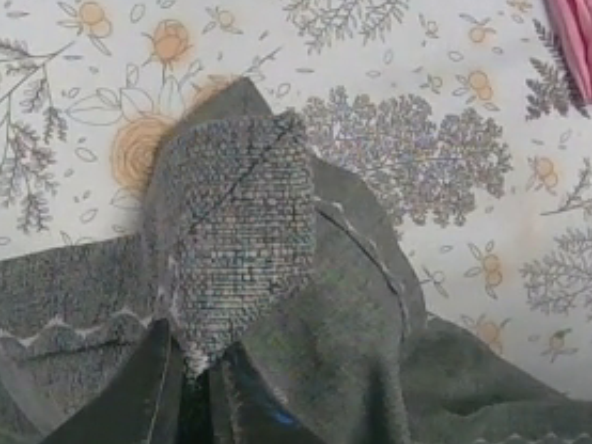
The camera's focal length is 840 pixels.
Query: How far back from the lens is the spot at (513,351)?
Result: It's roughly 45.5 centimeters from the lens.
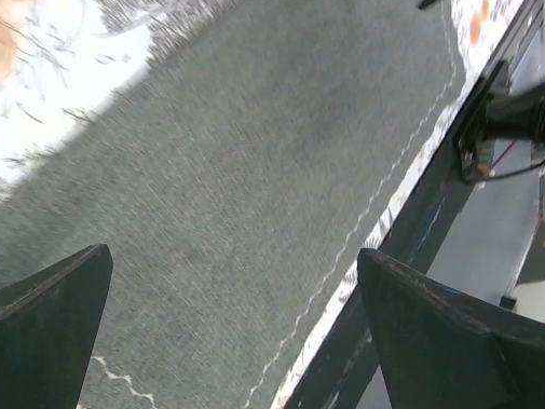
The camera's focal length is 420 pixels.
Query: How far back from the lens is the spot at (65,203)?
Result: It's roughly 18.7 centimeters from the lens.
